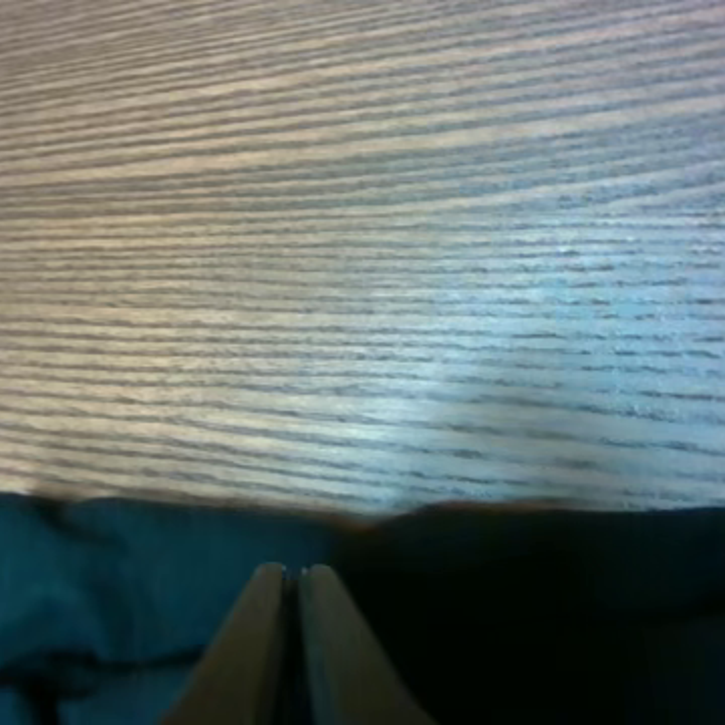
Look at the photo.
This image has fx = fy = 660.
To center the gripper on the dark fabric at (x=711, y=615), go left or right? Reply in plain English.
To bring the tool in line with the dark fabric at (x=711, y=615), nudge it right.
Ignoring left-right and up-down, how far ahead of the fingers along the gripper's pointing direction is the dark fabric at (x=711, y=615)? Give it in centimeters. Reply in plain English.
Measured along the approach axis, the fingertips are short of the dark fabric at (x=711, y=615) by 1.8 centimeters.
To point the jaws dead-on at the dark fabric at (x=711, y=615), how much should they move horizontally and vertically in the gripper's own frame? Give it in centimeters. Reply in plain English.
To line the gripper up with the dark fabric at (x=711, y=615) in its own frame, it should move 7.8 centimeters to the right and 2.2 centimeters down.
